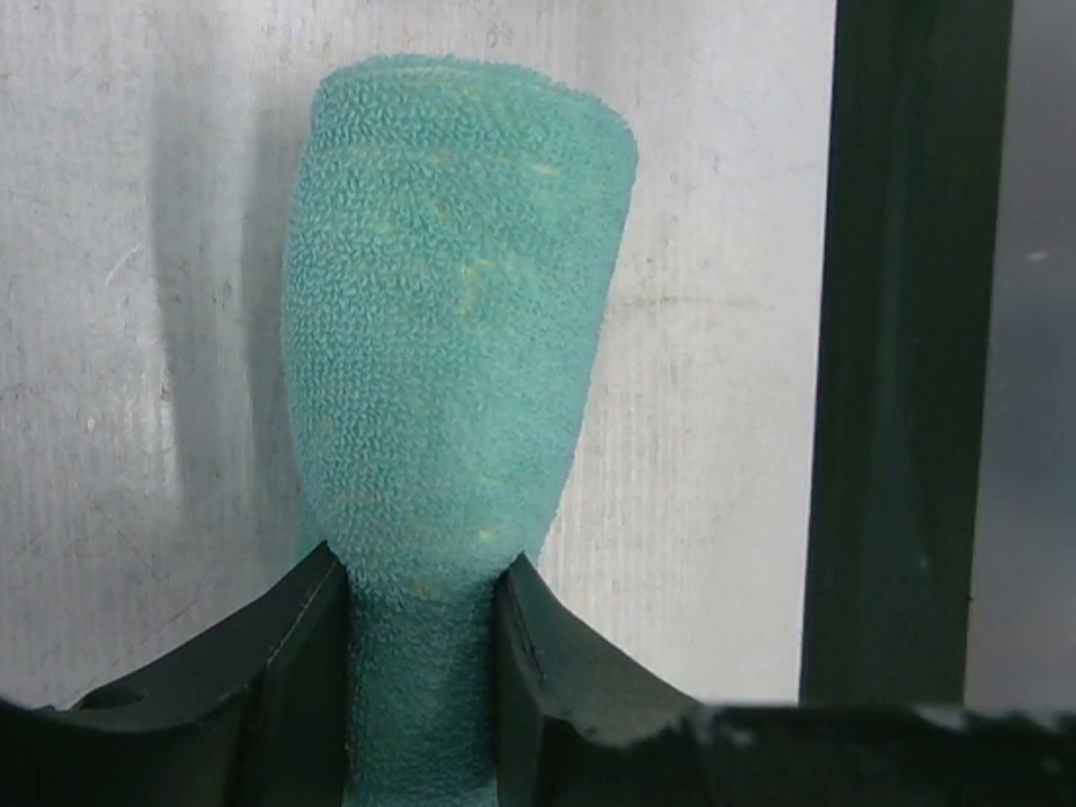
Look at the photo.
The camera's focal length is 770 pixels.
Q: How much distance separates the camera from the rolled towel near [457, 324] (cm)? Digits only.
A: 11
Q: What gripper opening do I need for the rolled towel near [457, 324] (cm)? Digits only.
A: 5
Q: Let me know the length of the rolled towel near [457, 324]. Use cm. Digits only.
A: 10
